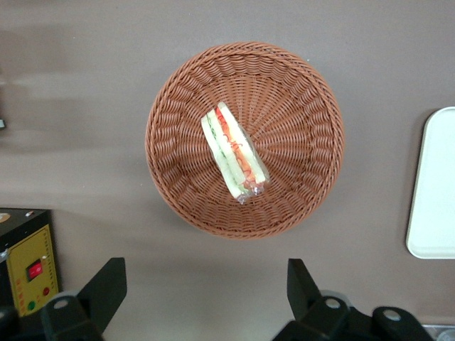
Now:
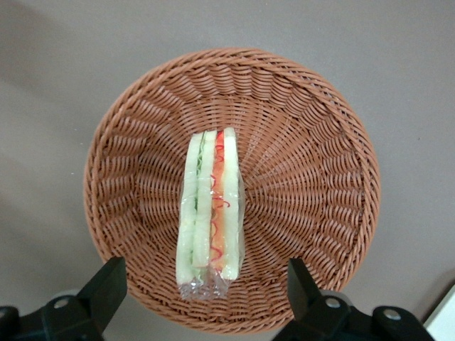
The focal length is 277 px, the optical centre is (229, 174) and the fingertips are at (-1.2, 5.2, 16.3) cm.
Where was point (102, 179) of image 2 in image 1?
[163, 174]
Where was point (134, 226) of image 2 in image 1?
[195, 196]
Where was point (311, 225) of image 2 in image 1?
[303, 156]
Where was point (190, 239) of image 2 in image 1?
[229, 172]
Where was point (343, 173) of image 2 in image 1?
[317, 113]
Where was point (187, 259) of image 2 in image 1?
[233, 183]
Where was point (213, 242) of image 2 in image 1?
[243, 168]
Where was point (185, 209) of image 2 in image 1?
[219, 159]
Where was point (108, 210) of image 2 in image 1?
[175, 191]
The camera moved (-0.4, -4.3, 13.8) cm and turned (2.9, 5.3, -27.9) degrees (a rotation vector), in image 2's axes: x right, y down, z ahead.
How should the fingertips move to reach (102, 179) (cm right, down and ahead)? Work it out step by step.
In image 1: (163, 174)
Lens distortion: small
With the camera's turn undone = (163, 174) rotated by (-2.9, -5.3, 27.9) degrees = (141, 150)
Disparity in x = 141 - 102 = 39 px
Pixels from centre = 141 - 229 = -88 px
Depth = (focal length × move right - pixels from centre × move ahead) / disparity = (277 × (-0.4) - (-88) × 13.8) / 39 = (-110.8 - (-1214.4)) / 39 = 1103.6 / 39 = 28.3 cm
Right of the camera = (x - centre x) × depth / focal length = (102 - 229) × 28.3 / 277 = -13.0 cm
Down from the camera = (y - centre y) × depth / focal length = (179 - 174) × 28.3 / 277 = 0.5 cm
From the fingertips = (right, down, depth) - fingertips = (-13.0, 0.5, 28.3) - (-1.2, 5.2, 16.3) = (-11.8, -4.7, 12.0) cm
Between the fingers? no
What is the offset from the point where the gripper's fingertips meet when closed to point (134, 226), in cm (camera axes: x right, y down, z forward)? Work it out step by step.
In image 1: (195, 196)
Lens distortion: small
With the camera's turn undone = (195, 196) rotated by (-2.9, -5.3, 27.9) degrees = (160, 185)
Disparity in y = 185 - 226 = -41 px
Pixels from centre = 185 - 174 = 11 px
Depth = (focal length × move down - pixels from centre × move ahead) / disparity = (277 × (-4.3) - 11 × 13.8) / (-41) = (-1191.1 - 151.8) / (-41) = -1342.9 / (-41) = 32.8 cm
Right of the camera ≈ -11.3 cm
Down from the camera ≈ 6.3 cm
From the fingertips = (right, down, depth) - fingertips = (-11.3, 6.3, 32.8) - (-1.2, 5.2, 16.3) = (-10.1, 1.1, 16.5) cm
Between the fingers? no
